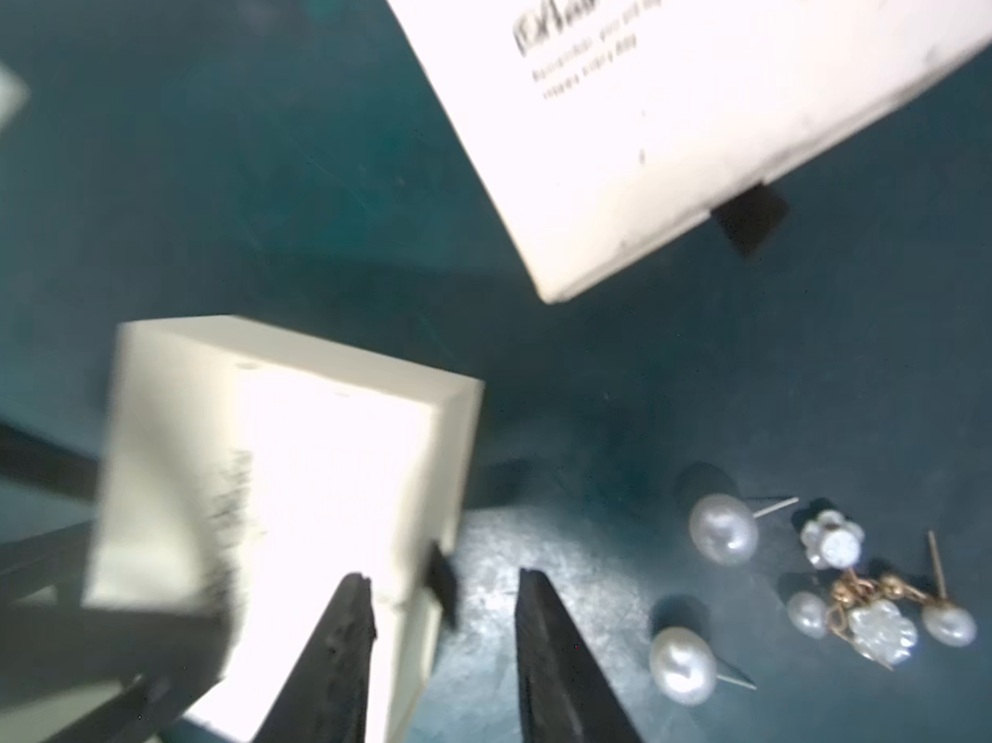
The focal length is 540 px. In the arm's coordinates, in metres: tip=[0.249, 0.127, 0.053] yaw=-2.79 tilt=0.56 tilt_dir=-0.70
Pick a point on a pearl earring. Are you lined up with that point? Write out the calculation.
Pearl earring: pixel (724, 525)
Where the gripper would land: (479, 516)
Offset right in the image ≈ 0.056 m
Offset up in the image ≈ 0.007 m
Image right, in the arm's axes = (cos(yaw), sin(yaw)) = (cos(-2.79), sin(-2.79)) = (-0.939, -0.344)
Image up, in the arm's axes = (-sin(yaw), cos(yaw)) = (0.344, -0.939)
Move = offset right * image right + offset up * image up = 0.056 * (-0.939, -0.344) + 0.007 * (0.344, -0.939) = (-0.050, -0.026) m
New position = tip + move = (0.249, 0.127) + (-0.050, -0.026) = (0.199, 0.101) m
Length of the move = sqrt((-0.050)^2 + (-0.026)^2) = 0.056 m
Lined up (within 0.02 m)? 0.056 >= 0.02, so no
